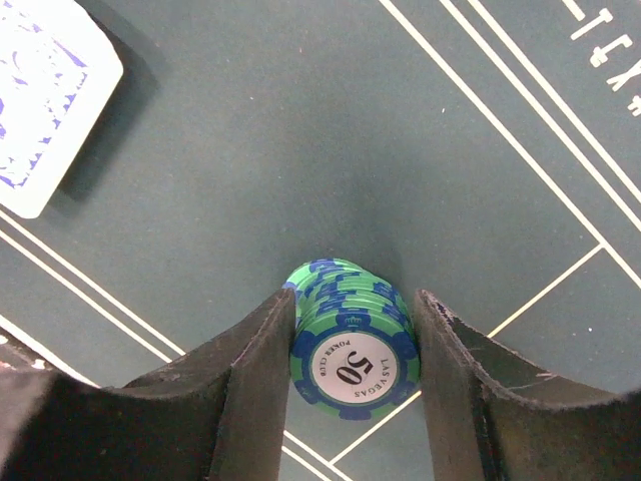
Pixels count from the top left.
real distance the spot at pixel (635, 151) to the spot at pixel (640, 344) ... 0.078 m
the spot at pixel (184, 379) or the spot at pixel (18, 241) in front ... the spot at pixel (184, 379)
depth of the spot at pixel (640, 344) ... 0.162 m
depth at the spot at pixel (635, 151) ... 0.140 m
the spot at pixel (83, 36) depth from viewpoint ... 0.134 m
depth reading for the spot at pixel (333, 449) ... 0.195 m
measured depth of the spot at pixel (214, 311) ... 0.179 m
